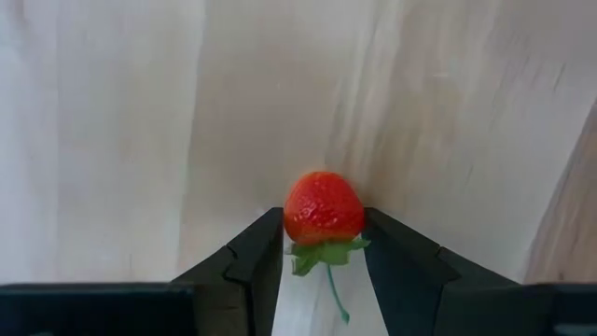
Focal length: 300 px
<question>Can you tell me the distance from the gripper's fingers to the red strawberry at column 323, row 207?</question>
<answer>0.7 in in a straight line.</answer>
